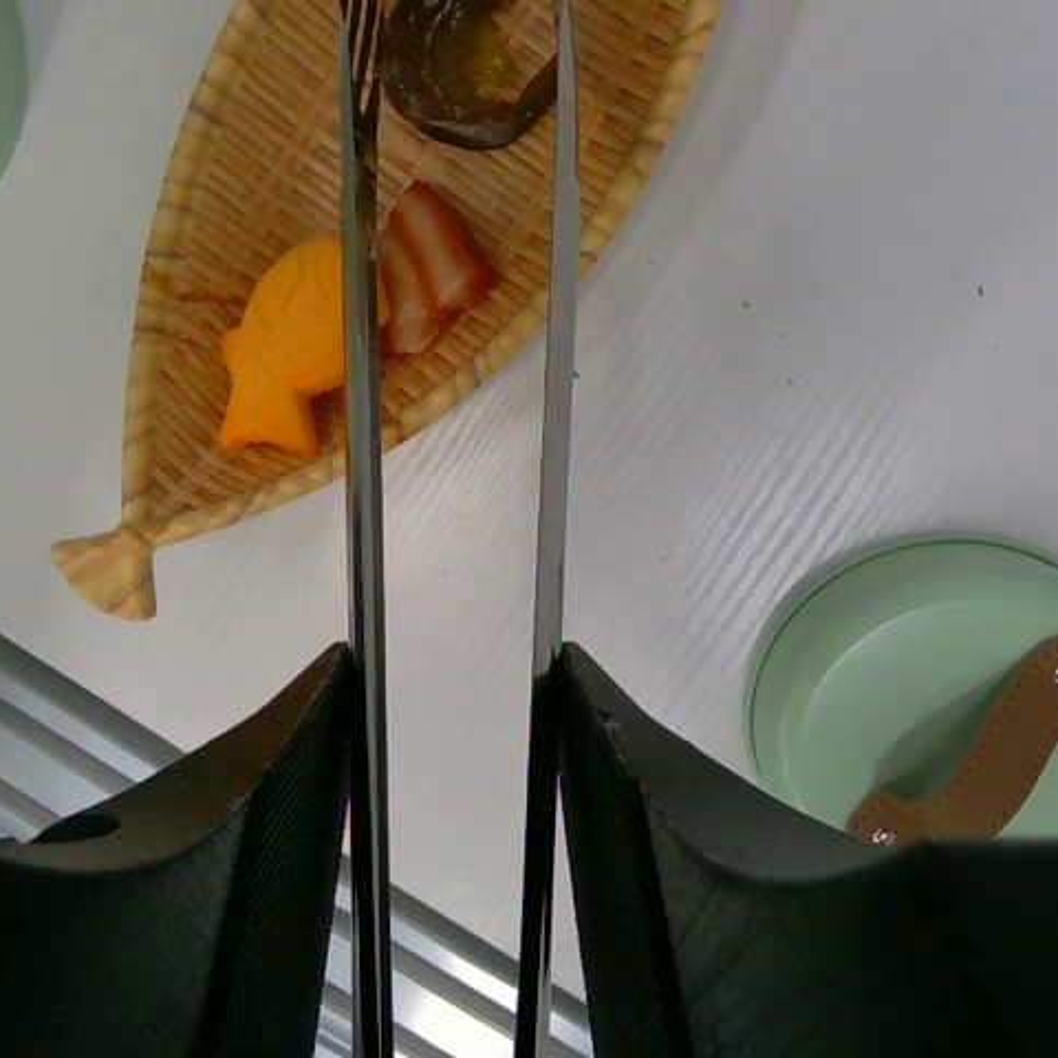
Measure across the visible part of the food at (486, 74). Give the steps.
Actual size ~ 4.5 cm
Edge pixels: (382, 74), (554, 74)
Size in pixels = 554 - 382 = 172 px
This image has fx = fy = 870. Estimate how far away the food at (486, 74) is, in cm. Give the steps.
Distance = focal length * actual size / size in pixels = 870 * 4.5 / 172 = 22.8 cm
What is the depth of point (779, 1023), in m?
0.049
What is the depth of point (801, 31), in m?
0.217
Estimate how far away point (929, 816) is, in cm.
21.6
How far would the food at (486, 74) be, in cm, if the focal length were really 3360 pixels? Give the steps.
Distance = focal length * actual size / size in pixels = 3360 * 4.5 / 172 = 87.9 cm
